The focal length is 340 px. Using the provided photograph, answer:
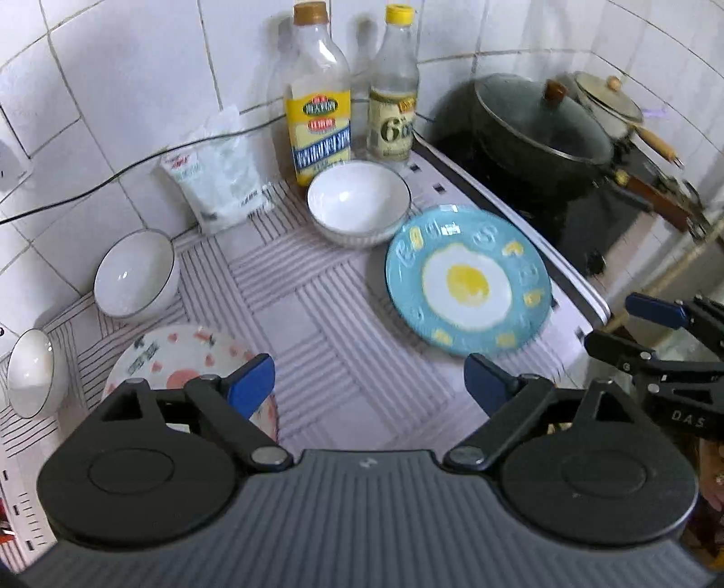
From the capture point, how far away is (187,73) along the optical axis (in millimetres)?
279

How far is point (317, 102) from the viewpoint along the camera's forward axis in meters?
0.329

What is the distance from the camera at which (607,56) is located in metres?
0.654

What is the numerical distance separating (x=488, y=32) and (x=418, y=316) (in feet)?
1.679

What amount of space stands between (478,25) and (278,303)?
543 mm

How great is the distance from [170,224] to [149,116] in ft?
0.539

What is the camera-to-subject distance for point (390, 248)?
37.8 centimetres

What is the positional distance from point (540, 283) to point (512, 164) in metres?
0.193

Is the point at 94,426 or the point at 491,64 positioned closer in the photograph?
the point at 94,426

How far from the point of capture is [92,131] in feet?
0.822

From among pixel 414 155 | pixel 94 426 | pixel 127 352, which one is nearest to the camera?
pixel 94 426

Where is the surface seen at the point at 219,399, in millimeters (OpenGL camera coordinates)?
(-38, -31, -81)

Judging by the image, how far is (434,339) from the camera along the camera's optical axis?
0.331 metres

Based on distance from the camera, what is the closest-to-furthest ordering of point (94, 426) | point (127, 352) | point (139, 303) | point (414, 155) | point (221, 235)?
point (94, 426)
point (127, 352)
point (139, 303)
point (221, 235)
point (414, 155)

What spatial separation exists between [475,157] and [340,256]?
326mm

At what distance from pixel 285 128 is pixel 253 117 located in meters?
0.051

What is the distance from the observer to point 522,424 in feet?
0.224

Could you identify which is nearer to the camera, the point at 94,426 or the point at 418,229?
the point at 94,426

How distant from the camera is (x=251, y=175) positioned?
1.270ft

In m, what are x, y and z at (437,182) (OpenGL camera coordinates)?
(0.109, 0.145, -0.481)

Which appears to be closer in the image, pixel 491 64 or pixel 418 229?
pixel 418 229

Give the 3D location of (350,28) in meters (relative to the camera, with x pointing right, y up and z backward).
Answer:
(-0.017, 0.319, -0.343)

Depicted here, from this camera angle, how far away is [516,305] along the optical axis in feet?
1.199
